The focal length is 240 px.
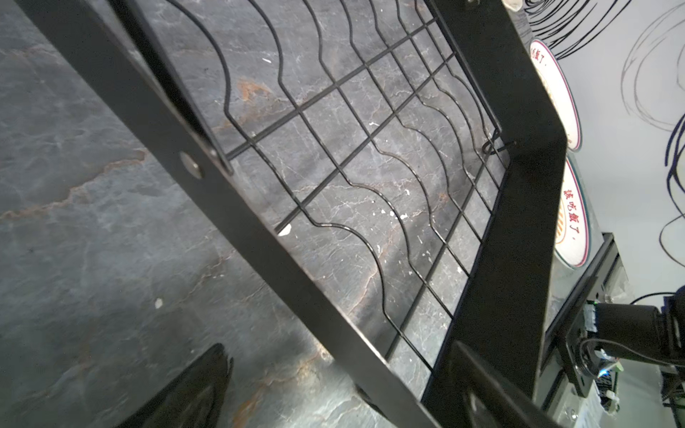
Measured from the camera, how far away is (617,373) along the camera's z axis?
0.356m

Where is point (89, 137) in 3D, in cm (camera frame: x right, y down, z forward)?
(-10.8, -3.2, 10.3)

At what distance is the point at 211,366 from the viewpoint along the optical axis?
3.27 inches

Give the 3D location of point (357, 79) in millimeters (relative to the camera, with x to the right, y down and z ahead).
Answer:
(13, -100, 188)

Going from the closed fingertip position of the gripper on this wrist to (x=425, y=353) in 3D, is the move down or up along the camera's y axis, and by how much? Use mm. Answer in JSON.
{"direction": "down", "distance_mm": 44}

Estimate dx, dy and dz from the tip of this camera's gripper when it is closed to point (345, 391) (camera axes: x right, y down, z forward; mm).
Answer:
(4, 45, 47)

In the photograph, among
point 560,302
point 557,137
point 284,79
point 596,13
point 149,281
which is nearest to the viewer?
point 149,281

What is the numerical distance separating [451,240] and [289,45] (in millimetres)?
192

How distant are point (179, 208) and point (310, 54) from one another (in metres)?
0.129

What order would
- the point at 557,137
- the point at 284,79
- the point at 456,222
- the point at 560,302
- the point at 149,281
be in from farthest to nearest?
the point at 560,302 > the point at 557,137 > the point at 456,222 > the point at 284,79 > the point at 149,281

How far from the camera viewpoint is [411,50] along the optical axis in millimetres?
233

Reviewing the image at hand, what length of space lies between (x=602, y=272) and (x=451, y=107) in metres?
0.436

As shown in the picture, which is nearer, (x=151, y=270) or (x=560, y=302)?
(x=151, y=270)

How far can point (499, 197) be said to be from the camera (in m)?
0.245

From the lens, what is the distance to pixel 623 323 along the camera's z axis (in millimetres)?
296

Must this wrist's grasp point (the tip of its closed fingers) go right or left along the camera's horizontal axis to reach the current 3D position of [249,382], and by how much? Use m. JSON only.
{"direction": "left", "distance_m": 0.043}

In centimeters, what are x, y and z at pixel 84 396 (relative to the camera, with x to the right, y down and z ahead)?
(-9.5, 6.2, 8.9)

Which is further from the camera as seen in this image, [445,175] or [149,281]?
[445,175]

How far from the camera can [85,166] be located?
0.331 ft

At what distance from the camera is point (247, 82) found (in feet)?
0.465

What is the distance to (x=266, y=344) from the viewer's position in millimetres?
124

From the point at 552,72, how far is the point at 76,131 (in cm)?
66.8

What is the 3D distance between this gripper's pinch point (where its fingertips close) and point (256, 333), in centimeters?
5.1

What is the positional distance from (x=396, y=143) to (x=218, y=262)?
0.155 meters

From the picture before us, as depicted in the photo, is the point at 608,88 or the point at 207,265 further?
the point at 608,88

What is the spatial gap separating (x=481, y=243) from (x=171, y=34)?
0.276m

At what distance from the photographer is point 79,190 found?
0.098 m
